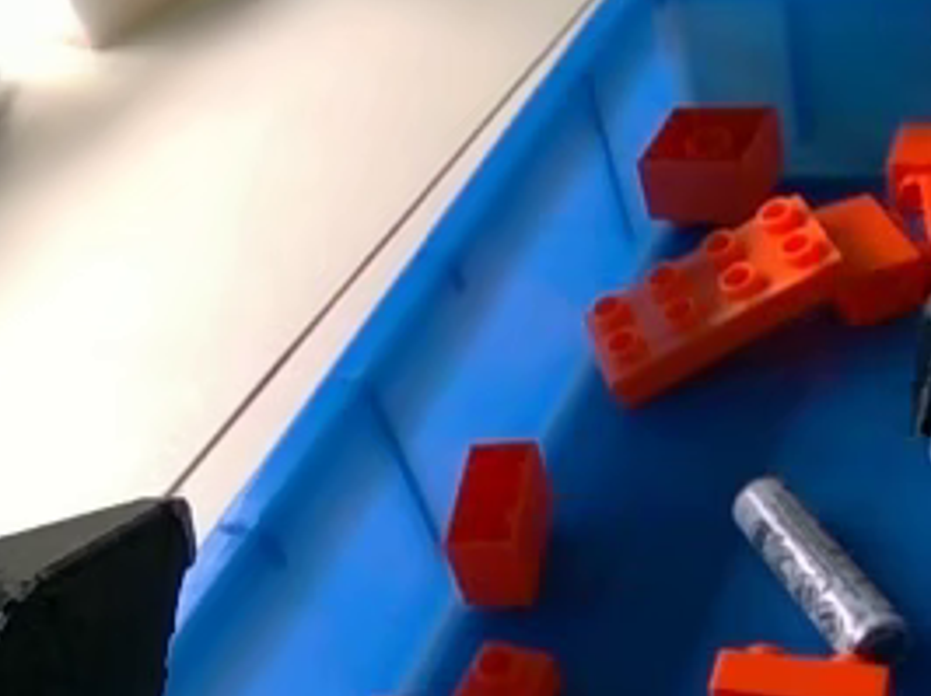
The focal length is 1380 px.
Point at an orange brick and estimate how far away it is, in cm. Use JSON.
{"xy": [761, 278], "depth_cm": 30.8}
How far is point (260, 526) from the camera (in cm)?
22.9
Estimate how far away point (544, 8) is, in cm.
49.6
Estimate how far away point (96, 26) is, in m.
0.555
